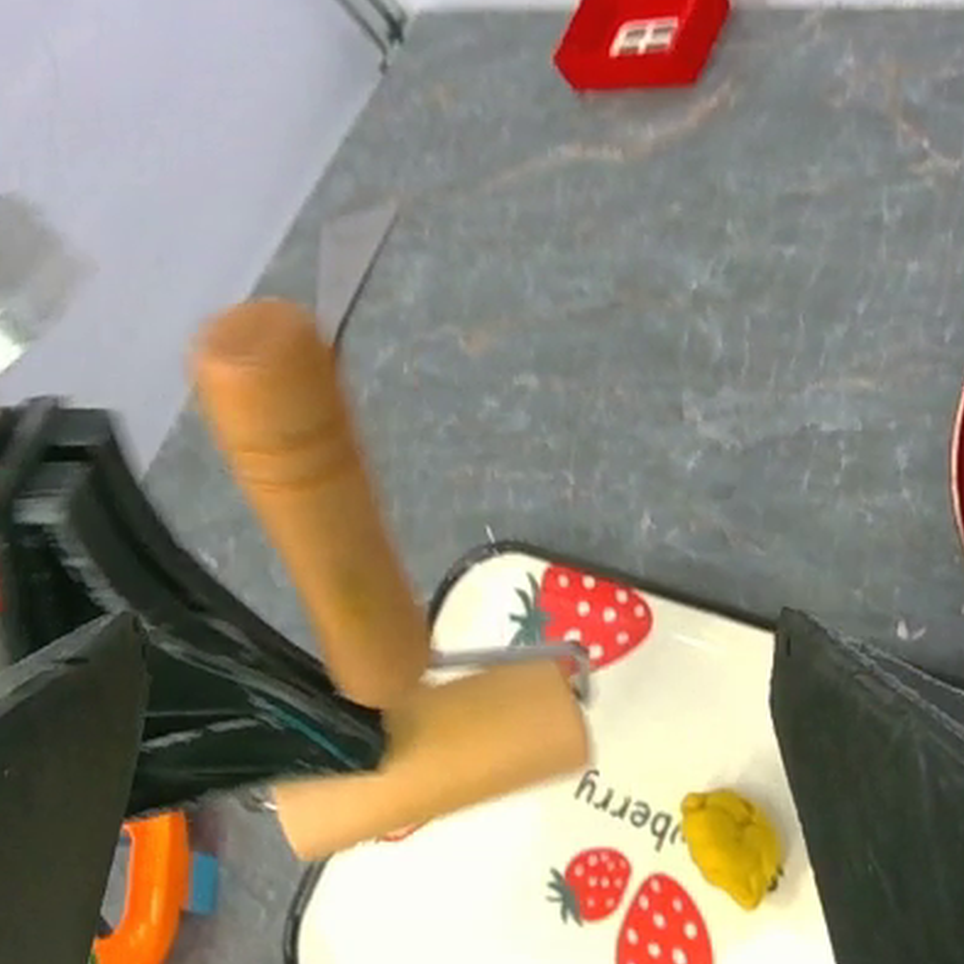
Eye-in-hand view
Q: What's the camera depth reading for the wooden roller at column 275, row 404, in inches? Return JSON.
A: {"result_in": 8.3}
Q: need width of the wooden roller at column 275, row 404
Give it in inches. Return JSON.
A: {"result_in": 1.0}
